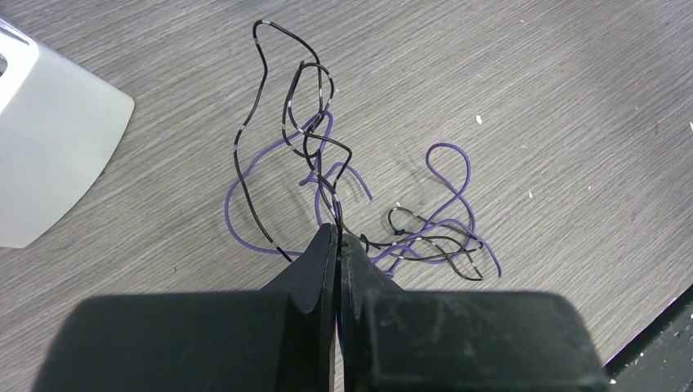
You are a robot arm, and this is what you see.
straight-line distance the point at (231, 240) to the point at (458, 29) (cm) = 19.8
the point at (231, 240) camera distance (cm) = 19.4
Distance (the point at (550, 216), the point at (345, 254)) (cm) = 19.0
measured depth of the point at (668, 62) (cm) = 27.3
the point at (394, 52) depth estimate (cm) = 22.4
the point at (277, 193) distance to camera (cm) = 20.1
